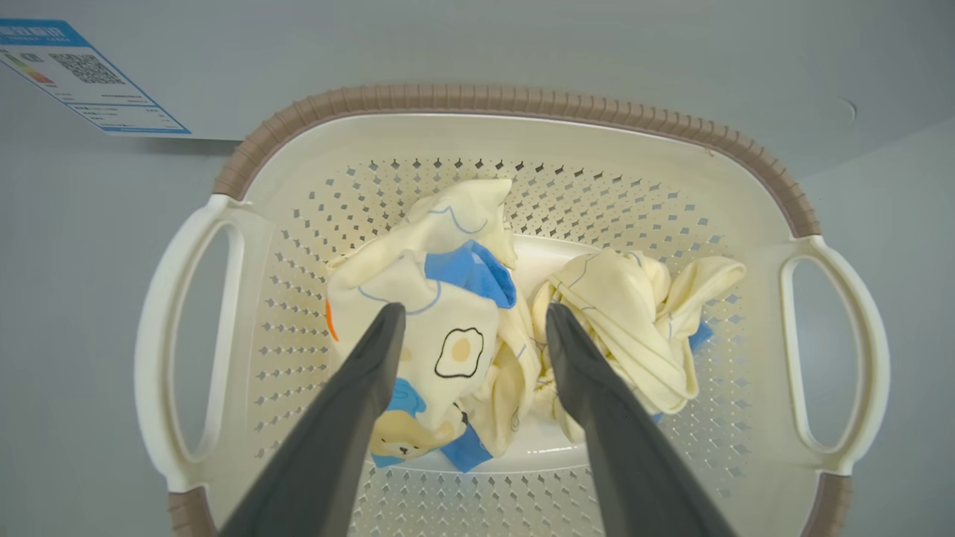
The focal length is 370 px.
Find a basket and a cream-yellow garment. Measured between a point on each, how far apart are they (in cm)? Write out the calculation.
Basket: at (638, 177), depth ≈ 20.5 cm
Cream-yellow garment: at (635, 308), depth ≈ 20.7 cm
Offset in the image plane ≈ 7.3 cm
Depth offset = 20.7 - 20.5 = 0.2 cm
Total distance = √(offset in the image plane² + depth offset²) = √(7.3² + 0.2²) = 7.3 cm
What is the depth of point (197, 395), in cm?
26.4
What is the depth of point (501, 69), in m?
0.18
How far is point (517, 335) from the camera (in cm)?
23.2
